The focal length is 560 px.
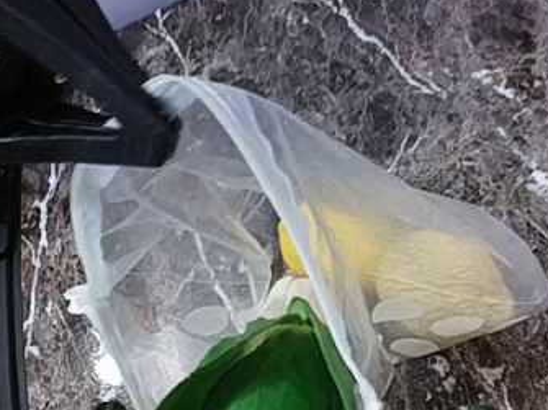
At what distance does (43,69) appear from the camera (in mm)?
175

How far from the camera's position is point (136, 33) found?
2.058 feet

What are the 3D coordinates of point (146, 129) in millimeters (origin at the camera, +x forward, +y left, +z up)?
(154, 36, 21)

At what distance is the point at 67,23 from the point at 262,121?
0.210 ft

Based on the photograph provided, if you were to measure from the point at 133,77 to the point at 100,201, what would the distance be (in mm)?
64

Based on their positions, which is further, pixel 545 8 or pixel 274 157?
pixel 545 8

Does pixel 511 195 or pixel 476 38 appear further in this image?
pixel 476 38

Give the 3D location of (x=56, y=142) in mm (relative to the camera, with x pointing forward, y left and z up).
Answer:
(162, 67, 18)

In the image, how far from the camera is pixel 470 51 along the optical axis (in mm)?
468

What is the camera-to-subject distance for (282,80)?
0.519 m

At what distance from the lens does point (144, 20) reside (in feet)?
2.085

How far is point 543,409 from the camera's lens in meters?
0.319

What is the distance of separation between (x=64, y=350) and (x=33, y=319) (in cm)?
5.1

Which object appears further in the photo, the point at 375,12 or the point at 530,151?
the point at 375,12

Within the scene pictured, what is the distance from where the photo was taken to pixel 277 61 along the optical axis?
0.535m

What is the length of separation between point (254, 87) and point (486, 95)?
217 millimetres

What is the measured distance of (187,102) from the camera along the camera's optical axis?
15.7cm

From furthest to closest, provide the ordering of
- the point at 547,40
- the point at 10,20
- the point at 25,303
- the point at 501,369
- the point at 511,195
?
the point at 25,303 → the point at 547,40 → the point at 511,195 → the point at 501,369 → the point at 10,20

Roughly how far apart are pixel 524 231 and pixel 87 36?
335 mm

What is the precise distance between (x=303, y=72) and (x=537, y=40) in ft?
0.726

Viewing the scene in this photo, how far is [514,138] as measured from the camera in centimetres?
41.5

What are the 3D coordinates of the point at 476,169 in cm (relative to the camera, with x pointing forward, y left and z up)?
(41.4, -15.7, 2.6)

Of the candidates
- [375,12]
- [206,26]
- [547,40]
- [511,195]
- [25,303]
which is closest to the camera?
[511,195]
